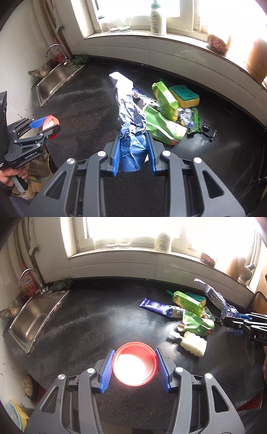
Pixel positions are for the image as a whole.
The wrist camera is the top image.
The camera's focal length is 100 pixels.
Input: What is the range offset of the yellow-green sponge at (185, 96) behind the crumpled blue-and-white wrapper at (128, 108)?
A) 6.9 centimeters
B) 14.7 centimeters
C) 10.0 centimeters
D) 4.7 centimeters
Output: B)
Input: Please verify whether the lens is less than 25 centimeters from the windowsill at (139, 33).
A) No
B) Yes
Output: A)
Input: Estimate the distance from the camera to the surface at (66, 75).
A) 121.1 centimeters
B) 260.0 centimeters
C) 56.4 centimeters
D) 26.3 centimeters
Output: C)
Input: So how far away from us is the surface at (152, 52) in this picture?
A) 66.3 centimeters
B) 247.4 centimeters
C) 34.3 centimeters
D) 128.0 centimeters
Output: C)
